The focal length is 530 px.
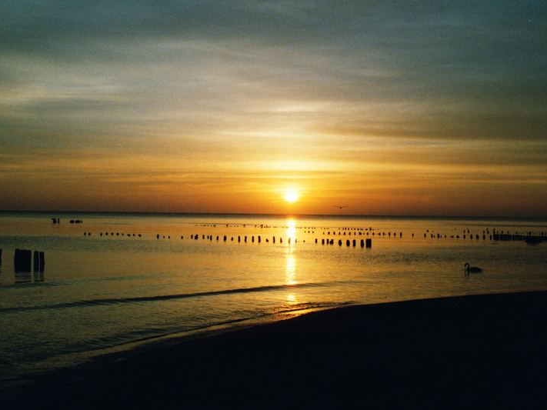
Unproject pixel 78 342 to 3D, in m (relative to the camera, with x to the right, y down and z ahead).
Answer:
(-5.57, 3.93, 15.30)

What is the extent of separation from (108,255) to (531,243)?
55277mm

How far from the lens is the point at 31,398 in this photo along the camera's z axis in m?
10.1

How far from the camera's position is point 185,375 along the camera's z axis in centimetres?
1088

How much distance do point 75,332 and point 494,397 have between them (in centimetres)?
1260

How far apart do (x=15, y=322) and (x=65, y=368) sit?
6.59m

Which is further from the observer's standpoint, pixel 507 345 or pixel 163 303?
pixel 163 303

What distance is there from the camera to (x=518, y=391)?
892 centimetres

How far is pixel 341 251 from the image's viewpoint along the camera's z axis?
196ft

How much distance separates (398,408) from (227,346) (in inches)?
232

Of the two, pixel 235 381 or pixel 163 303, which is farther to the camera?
pixel 163 303

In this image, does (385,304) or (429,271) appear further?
(429,271)

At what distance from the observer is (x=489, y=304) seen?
63.8 feet

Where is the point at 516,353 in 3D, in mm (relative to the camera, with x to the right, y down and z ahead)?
(5258, 3213, 11475)

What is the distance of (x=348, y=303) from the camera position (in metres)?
22.9

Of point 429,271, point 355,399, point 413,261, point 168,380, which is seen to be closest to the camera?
point 355,399

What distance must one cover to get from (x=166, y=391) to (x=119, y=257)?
38564mm

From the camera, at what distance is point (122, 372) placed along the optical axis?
11341 millimetres

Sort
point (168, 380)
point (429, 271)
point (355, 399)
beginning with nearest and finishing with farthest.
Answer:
point (355, 399)
point (168, 380)
point (429, 271)

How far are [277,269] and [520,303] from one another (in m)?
21.2

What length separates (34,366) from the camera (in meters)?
12.8

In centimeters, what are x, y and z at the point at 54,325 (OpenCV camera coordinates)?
(-721, 398, 1766)

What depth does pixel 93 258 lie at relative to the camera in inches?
1752
